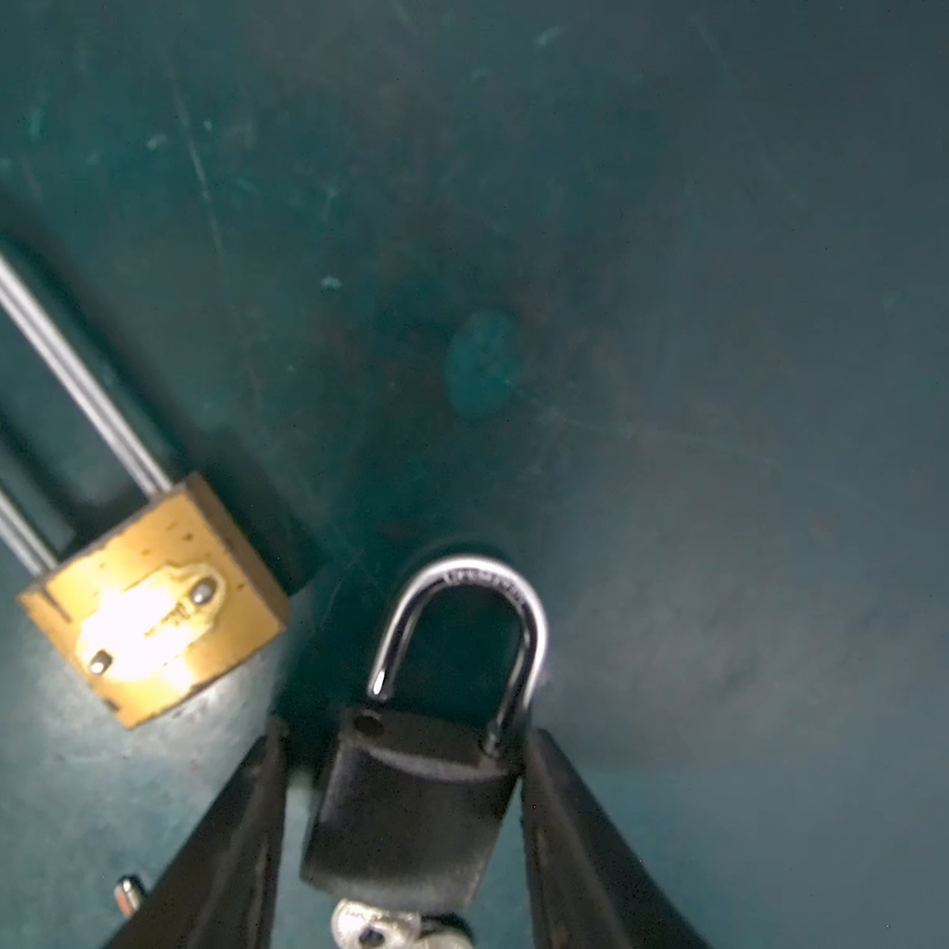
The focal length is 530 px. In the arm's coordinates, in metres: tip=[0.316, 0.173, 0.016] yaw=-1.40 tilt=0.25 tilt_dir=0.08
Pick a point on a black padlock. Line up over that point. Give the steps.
Black padlock: at (399, 810)
Where the gripper would land: (400, 763)
Gap right in the image ≈ -0.001 m
Gap up in the image ≈ -0.003 m
Image right, in the arm's axes = (cos(yaw), sin(yaw)) = (cos(-1.40), sin(-1.40)) = (0.170, -0.985)
Image up, in the arm's axes = (-sin(yaw), cos(yaw)) = (0.985, 0.170)
Move = gap right × image right + gap up × image up = -0.001 × (0.170, -0.985) + (-0.003) × (0.985, 0.170) = (-0.003, 0.000) m
New position = tip + move = (0.316, 0.173) + (-0.003, 0.000) = (0.313, 0.173) m
Length of the move = √((-0.003)² + 0.000²) = 0.003 m
Already lined up (within 0.02 m)? 0.003 < 0.02, so yes
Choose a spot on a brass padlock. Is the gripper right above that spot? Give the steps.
Brass padlock: at (153, 609)
Where the gripper would land: (400, 763)
Gap right in the image ≈ -0.036 m
Gap up in the image ≈ 0.033 m
Image right, in the arm's axes = (cos(yaw), sin(yaw)) = (cos(-1.40), sin(-1.40)) = (0.170, -0.985)
Image up, in the arm's axes = (-sin(yaw), cos(yaw)) = (0.985, 0.170)
Move = gap right × image right + gap up × image up = -0.036 × (0.170, -0.985) + 0.033 × (0.985, 0.170) = (0.026, 0.041) m
New position = tip + move = (0.316, 0.173) + (0.026, 0.041) = (0.342, 0.214) m
Length of the move = √(0.026² + 0.041²) = 0.049 m
Lined up (within 0.02 m)? 0.049 ≥ 0.02, so no
